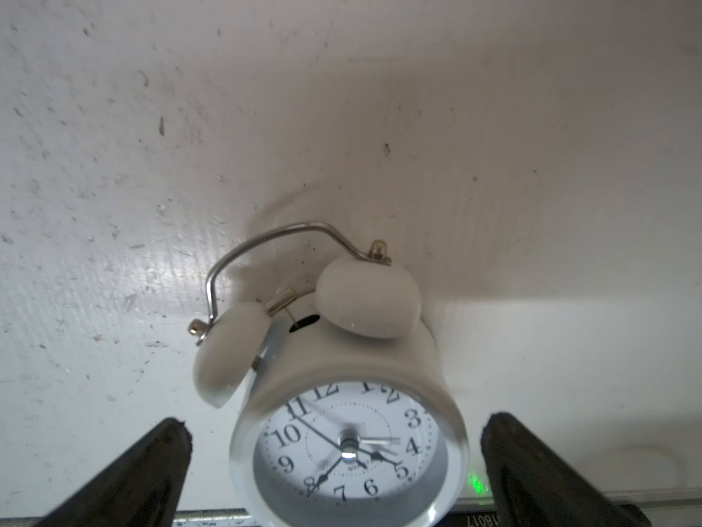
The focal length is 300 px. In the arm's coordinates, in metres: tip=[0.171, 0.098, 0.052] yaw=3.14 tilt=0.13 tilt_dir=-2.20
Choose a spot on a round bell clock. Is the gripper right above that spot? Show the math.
Round bell clock: pixel (348, 443)
Where the gripper would land: (330, 406)
Offset right in the image ≈ 0.007 m
Offset up in the image ≈ -0.015 m
Image right, in the arm's axes = (cos(yaw), sin(yaw)) = (cos(3.14), sin(3.14)) = (-1.000, 0.002)
Image up, in the arm's axes = (-sin(yaw), cos(yaw)) = (-0.002, -1.000)
Move = offset right × image right + offset up × image up = 0.007 × (-1.000, 0.002) + (-0.015) × (-0.002, -1.000) = (-0.007, 0.015) m
New position = tip + move = (0.171, 0.098) + (-0.007, 0.015) = (0.164, 0.113) m
Distance to move = √((-0.007)² + 0.015²) = 0.017 m
Lined up (within 0.02 m)? 0.017 < 0.02, so yes
